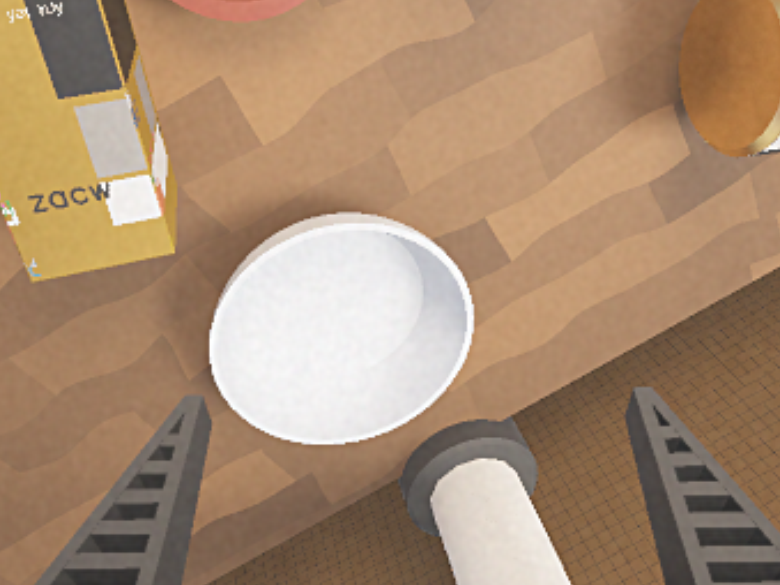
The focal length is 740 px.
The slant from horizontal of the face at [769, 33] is 90°.
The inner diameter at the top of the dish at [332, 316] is 5 inches.
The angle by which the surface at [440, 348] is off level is 72°.
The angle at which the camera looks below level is 55°.
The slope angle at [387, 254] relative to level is 1°.
